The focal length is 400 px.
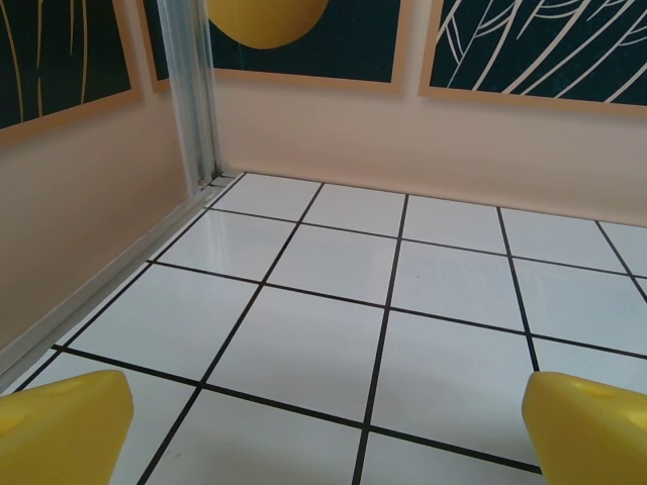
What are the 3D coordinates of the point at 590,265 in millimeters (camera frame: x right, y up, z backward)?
(239, -18, -352)

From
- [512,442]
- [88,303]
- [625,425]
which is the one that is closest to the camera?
[625,425]

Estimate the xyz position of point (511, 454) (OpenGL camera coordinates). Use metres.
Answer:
(0.099, -0.109, -0.206)

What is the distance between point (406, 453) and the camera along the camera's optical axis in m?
0.206

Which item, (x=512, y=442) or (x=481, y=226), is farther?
(x=481, y=226)

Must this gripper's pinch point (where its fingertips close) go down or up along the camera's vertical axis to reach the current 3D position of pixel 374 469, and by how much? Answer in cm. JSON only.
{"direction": "down", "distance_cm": 7.8}

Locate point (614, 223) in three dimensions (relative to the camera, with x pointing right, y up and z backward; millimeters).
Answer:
(311, 22, -420)

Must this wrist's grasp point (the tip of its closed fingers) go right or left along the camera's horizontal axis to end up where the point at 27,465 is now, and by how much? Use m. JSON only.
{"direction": "left", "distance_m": 0.049}

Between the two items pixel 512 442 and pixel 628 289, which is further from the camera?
pixel 628 289

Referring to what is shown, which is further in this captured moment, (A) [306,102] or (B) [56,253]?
(A) [306,102]

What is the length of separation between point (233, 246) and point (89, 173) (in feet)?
0.472

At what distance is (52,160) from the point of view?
31.9 cm

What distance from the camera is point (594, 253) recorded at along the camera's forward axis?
1.205ft

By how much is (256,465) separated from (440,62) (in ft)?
1.333

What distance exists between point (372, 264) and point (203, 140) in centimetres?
29.6

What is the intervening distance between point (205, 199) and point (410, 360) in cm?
29.3

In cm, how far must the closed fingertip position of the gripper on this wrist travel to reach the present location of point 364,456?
13.4

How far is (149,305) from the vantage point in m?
0.293

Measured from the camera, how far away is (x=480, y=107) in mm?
430

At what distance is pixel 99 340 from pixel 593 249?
16.68 inches

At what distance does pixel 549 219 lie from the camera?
1.374ft

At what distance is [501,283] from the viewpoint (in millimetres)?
326

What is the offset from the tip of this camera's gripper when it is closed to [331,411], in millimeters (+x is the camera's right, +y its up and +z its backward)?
(4, -60, -131)

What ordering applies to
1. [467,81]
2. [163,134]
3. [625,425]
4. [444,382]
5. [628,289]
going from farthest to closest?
[163,134] → [467,81] → [628,289] → [444,382] → [625,425]

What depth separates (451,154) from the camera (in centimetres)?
46.3

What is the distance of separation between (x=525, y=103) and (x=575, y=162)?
0.087 metres

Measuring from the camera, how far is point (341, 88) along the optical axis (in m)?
0.458
